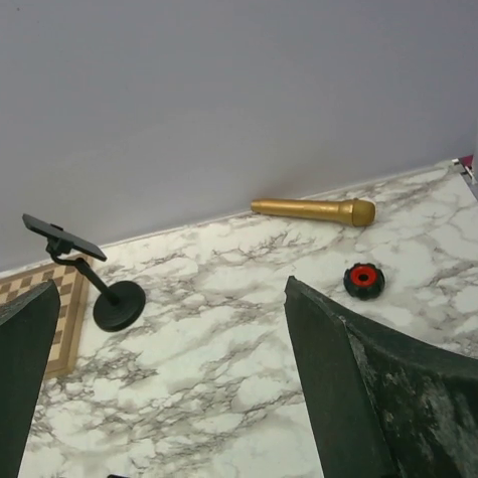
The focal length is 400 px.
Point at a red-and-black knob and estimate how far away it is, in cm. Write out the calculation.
Location: (363, 281)
Edge pixels: (364, 264), (364, 299)
Size in pixels = 299 - 264 = 35 px
Real size ≈ 5.4 cm
Distance from the camera = focal length × real size / size in pixels = 400 × 5.4 / 35 = 61.7 cm
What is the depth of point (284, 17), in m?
0.56
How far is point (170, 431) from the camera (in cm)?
58.8
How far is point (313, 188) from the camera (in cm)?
79.1
